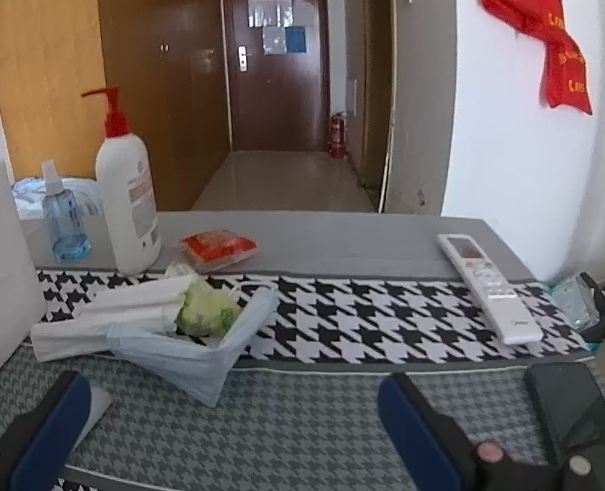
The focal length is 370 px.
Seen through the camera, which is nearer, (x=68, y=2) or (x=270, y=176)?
(x=68, y=2)

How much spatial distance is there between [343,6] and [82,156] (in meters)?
3.039

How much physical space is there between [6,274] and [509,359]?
43.9cm

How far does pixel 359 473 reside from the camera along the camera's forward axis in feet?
0.618

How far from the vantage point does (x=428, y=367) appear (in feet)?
0.882

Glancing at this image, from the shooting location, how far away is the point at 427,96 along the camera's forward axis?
1397 mm

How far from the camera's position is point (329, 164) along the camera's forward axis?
342.0 cm

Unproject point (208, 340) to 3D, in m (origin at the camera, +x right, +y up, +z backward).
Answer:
(-0.076, -0.077, -0.288)

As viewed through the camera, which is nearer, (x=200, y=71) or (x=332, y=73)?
(x=200, y=71)

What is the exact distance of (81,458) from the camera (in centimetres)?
17.4

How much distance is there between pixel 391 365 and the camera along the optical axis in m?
0.270

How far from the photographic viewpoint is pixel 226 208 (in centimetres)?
245.7

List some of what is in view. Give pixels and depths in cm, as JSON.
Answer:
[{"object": "white remote control", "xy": [489, 287], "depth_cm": 33.7}]

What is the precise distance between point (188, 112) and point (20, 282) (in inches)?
89.76

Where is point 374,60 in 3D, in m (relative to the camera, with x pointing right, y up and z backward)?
(0.566, 1.323, -2.401)

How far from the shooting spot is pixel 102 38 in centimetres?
110.1

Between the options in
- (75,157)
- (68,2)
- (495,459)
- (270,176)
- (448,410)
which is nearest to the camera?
(495,459)

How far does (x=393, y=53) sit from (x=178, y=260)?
186.2 cm
